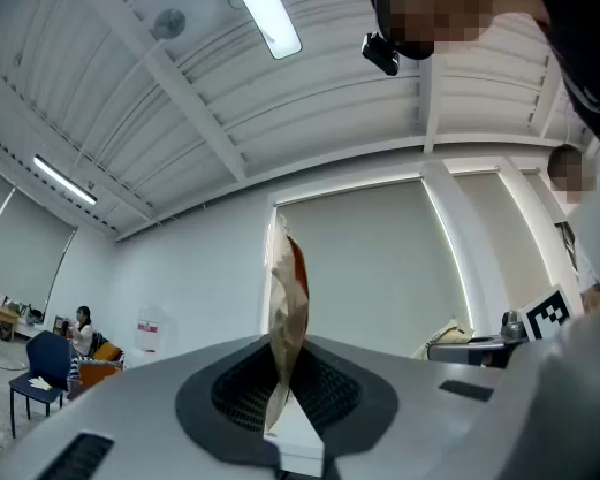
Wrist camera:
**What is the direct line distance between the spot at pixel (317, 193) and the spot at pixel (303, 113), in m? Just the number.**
0.84

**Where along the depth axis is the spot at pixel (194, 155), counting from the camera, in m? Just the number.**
1.75

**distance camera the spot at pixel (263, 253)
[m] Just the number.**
1.58

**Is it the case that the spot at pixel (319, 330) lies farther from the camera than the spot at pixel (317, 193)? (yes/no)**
no

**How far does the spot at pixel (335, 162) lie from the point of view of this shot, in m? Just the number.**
1.86

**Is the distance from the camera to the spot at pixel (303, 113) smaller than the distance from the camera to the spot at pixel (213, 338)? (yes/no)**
no

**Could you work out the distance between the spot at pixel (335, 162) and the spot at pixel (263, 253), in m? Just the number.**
1.27

